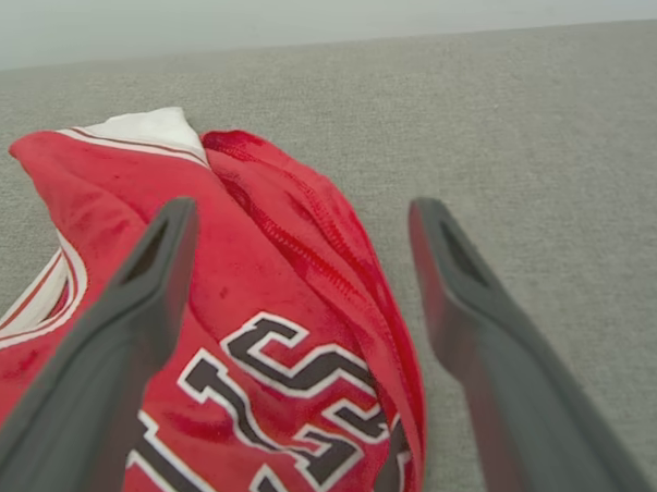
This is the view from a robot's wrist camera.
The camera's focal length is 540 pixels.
What depth would a depth sensor at the camera report for the point at (324, 308)?

The depth is 19.5 cm.

Please report the distance between the lens and the point at (506, 450).

Its depth is about 7.1 cm.

Depth of the point at (76, 97) from the viewer?

37.5 cm from the camera.

i need the depth for the point at (4, 100)

It's roughly 38.7 cm from the lens.

Which is the more faraway one, the point at (297, 356) or the point at (142, 266)?

The point at (297, 356) is further away.

How far is the point at (544, 414) from me, looking through this camera?

It's 7.1 cm away.

